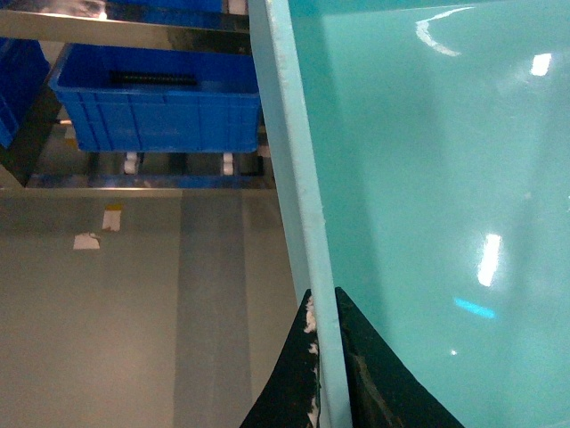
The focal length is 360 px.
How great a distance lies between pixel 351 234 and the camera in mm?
169

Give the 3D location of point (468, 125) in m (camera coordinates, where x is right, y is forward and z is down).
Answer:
(0.090, 0.183, -0.050)

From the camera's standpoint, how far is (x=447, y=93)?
0.184m

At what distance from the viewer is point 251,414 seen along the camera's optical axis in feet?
0.199

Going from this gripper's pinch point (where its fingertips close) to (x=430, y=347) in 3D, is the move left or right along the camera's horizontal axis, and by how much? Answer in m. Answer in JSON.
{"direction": "right", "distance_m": 0.055}

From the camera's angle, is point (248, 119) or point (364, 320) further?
point (248, 119)

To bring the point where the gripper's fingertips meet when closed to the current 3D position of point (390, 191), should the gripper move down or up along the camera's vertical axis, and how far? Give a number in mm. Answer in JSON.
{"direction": "up", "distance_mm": 38}

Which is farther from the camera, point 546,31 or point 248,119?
point 248,119

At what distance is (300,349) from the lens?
0.234 ft

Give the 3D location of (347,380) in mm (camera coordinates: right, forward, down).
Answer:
(12, 75, 33)

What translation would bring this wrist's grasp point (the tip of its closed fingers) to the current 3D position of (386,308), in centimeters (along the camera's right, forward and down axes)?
(3.4, 6.2, 1.6)

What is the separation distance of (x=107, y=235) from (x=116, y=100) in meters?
0.443

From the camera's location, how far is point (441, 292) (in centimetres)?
16.9

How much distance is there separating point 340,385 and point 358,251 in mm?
99

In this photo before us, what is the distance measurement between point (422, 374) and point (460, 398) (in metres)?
0.021

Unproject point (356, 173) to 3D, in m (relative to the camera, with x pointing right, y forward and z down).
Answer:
(0.031, 0.174, -0.024)

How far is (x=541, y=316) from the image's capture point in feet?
0.575

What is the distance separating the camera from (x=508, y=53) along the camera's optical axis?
190 millimetres

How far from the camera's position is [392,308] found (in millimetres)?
163

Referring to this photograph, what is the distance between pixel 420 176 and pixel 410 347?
82mm

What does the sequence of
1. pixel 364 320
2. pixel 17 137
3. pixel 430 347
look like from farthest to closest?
pixel 17 137 → pixel 430 347 → pixel 364 320

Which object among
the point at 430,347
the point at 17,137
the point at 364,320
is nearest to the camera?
the point at 364,320

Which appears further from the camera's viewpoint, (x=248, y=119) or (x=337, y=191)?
(x=248, y=119)

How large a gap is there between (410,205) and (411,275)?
3.4cm

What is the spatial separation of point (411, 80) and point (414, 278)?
3.93 inches

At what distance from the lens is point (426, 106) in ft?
0.597

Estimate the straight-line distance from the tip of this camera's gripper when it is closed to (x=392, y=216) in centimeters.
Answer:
8.6
